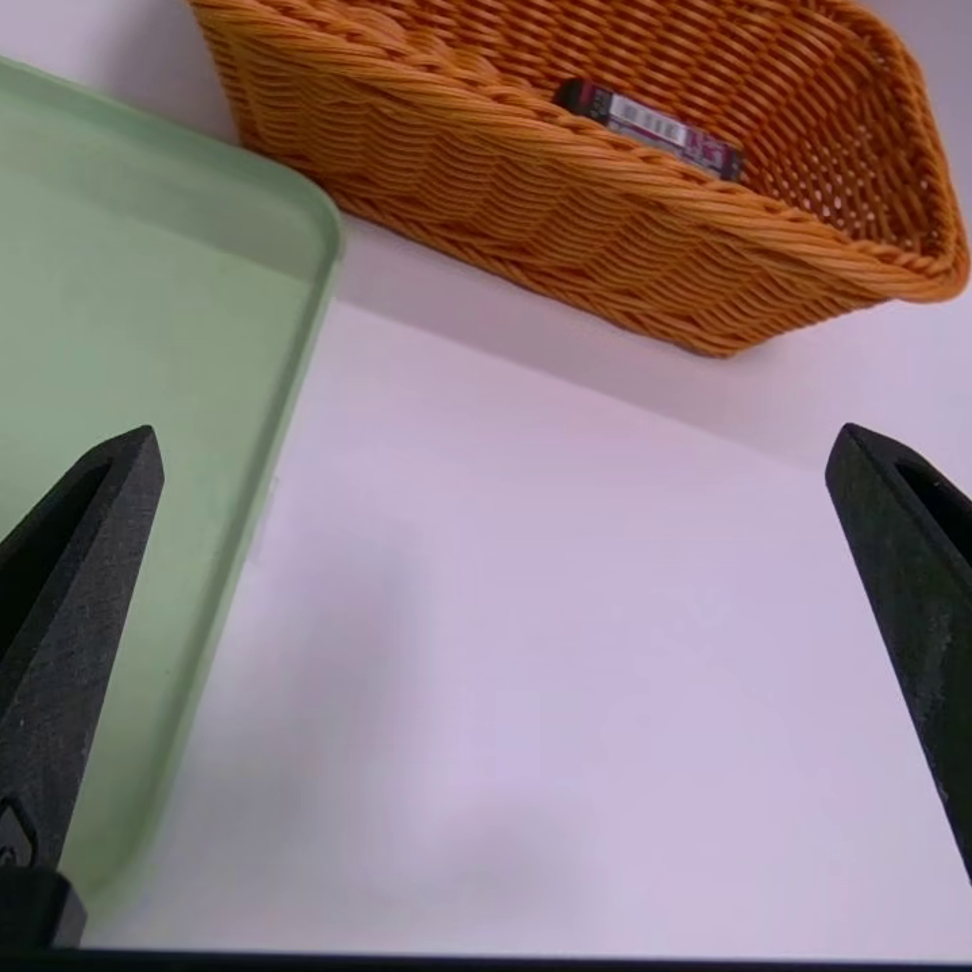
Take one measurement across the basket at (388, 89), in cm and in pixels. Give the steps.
True size ≈ 23.8 cm
Edge pixels: (311, 177), (948, 177)
Size in pixels = 948 - 311 = 637 px
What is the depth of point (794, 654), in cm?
29.8
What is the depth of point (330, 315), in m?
0.313
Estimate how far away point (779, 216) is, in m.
0.276
